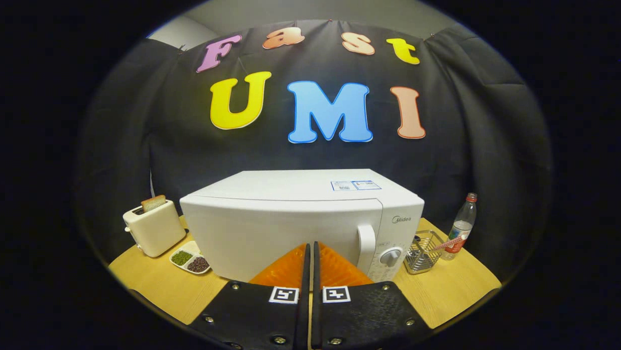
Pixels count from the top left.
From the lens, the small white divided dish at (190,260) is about 303 millimetres away.
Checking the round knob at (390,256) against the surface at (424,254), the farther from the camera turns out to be the surface at (424,254).
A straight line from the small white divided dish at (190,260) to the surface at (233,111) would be 668 millimetres long.
